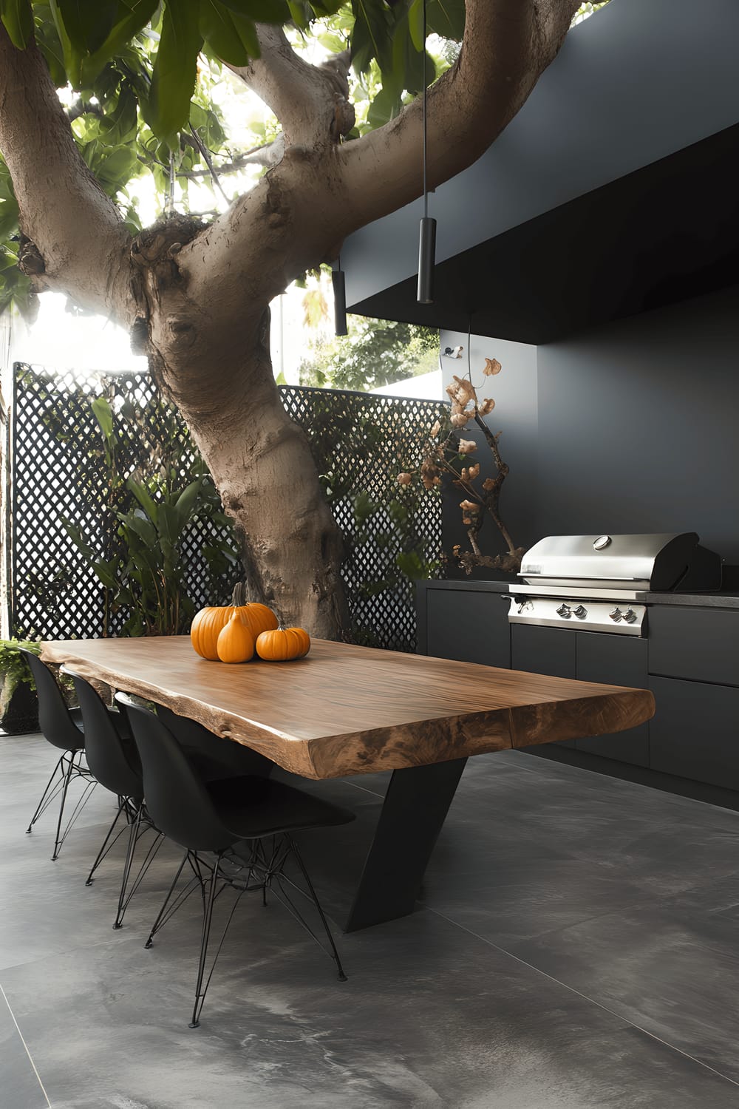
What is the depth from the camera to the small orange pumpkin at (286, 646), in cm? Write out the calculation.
Edges: (255, 645), (310, 644)
True size across the view ≈ 19.0 cm
Size in the image = sqrt((310 - 255)^2 + (645 - 644)^2) = 55 px
Focal length ≈ 870 px
Depth = focal length * true size / size in the image = 870 * 19.0 / 55 = 300.5 cm
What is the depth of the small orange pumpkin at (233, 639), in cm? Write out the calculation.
Edges: (235, 607), (235, 664)
True size across the view ≈ 19.2 cm
Size in the image = 664 - 607 = 57 px
Depth = focal length * true size / size in the image = 870 * 19.2 / 57 = 293.1 cm
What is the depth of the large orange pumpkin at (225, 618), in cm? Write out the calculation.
Edges: (256, 602), (203, 659)
True size across the view ≈ 27.3 cm
Size in the image = sqrt((256 - 203)^2 + (659 - 602)^2) = 78 px
Depth = focal length * true size / size in the image = 870 * 27.3 / 78 = 304.5 cm
